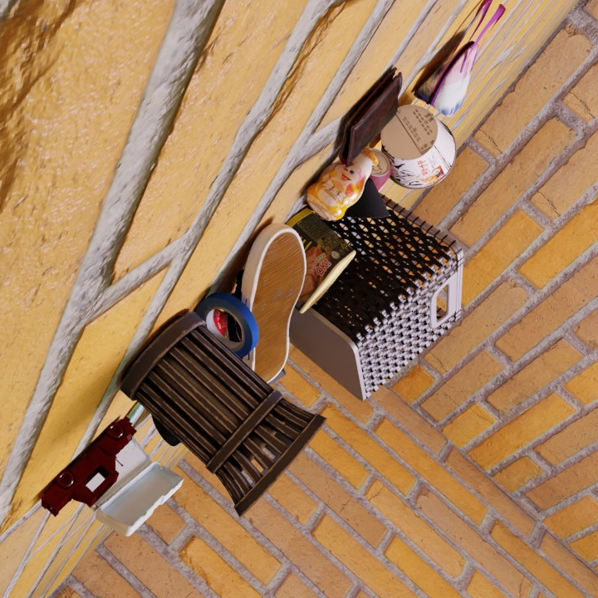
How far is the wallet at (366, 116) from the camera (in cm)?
97.4
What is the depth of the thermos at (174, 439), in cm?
136.8
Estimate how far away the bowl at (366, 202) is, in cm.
112.5
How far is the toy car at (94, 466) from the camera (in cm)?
114.1
